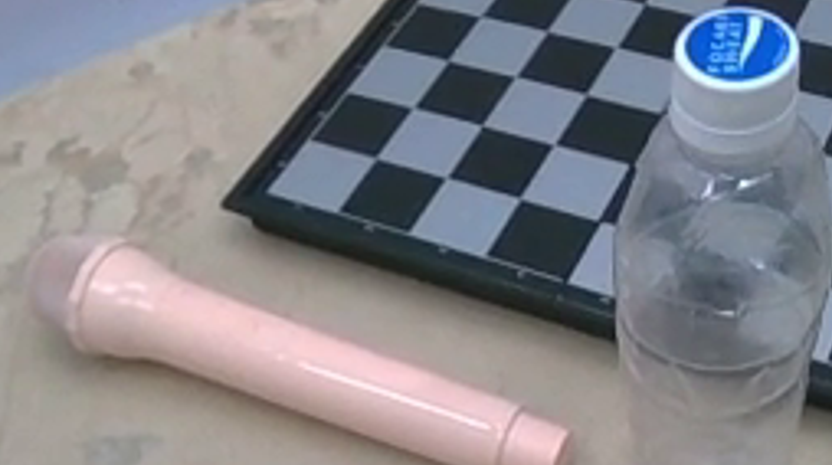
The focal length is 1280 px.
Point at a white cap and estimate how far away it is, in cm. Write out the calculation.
Position in the image: (735, 54)
Opposite edges: (735, 8), (735, 155)
Apparent size = 155 − 8 = 147 px
True size ≈ 3.5 cm
Distance = focal length × true size / apparent size = 1280 × 3.5 / 147 = 30.5 cm
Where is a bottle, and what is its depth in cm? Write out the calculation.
Position in the image: (728, 211)
Opposite edges: (617, 278), (830, 278)
Apparent size = 830 − 617 = 213 px
True size ≈ 5.7 cm
Distance = focal length × true size / apparent size = 1280 × 5.7 / 213 = 34.3 cm
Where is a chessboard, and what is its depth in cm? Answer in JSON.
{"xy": [460, 158], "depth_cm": 56.3}
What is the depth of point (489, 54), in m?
0.603
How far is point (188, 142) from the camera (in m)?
0.615
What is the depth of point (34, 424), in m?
0.520
